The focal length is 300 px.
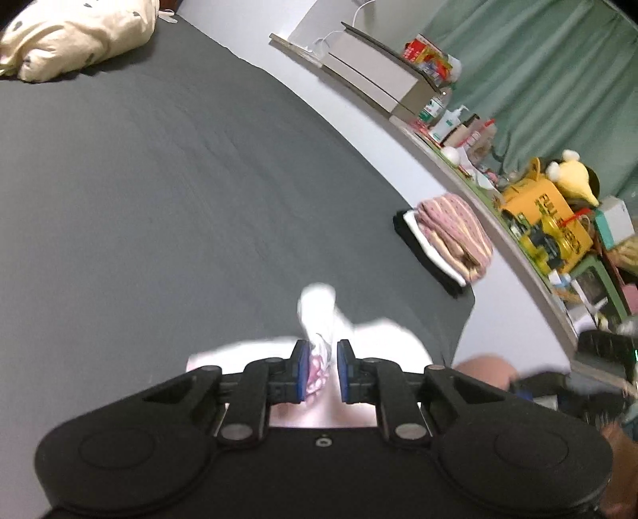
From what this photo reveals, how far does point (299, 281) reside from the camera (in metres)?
0.337

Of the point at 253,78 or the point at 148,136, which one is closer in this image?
the point at 148,136

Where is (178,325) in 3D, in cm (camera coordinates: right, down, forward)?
(-11.8, 4.2, 21.8)

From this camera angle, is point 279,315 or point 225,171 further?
point 225,171

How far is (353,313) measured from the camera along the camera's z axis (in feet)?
1.168

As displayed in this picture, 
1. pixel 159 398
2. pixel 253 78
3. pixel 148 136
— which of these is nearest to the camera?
pixel 159 398

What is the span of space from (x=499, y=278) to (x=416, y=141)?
1.297ft

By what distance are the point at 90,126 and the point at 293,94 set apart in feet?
2.175

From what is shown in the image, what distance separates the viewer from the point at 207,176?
0.357 meters

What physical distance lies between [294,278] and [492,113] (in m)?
1.220

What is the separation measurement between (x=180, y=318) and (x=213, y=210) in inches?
5.90

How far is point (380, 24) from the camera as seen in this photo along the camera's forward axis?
35.22 inches

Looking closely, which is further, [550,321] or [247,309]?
[550,321]

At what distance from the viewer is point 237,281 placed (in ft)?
0.932

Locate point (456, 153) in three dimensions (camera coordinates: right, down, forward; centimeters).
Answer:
(34.7, -31.5, 67.9)

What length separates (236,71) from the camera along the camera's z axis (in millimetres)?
719

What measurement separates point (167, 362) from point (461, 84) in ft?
4.641

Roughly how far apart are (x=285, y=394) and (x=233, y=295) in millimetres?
191

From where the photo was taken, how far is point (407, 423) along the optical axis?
0.062 meters

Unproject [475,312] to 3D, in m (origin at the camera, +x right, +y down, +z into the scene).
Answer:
(0.390, 0.101, 0.691)

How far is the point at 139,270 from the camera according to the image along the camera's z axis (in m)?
0.224

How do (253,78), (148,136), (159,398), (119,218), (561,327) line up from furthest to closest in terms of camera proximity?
(253,78), (561,327), (148,136), (119,218), (159,398)

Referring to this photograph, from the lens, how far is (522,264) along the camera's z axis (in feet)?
1.912
